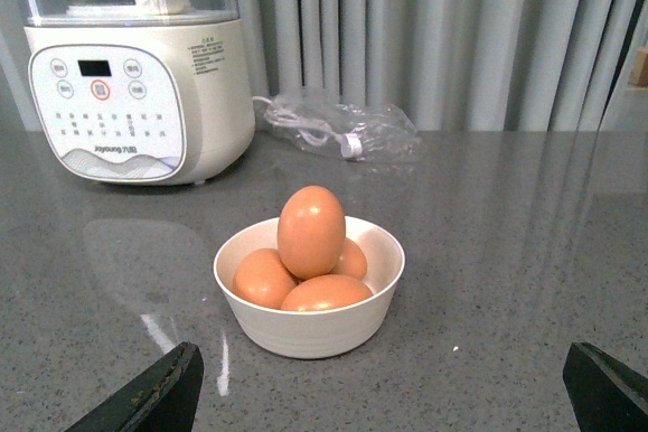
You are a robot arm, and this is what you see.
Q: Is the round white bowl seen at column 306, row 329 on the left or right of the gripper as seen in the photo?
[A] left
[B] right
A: [A]
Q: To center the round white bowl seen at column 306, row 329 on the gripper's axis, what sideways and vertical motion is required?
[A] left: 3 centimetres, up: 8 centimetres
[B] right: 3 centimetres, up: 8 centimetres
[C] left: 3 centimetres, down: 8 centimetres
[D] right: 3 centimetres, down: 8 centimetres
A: [C]
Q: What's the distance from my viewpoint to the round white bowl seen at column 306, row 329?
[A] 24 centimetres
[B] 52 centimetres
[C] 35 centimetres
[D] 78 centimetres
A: [A]
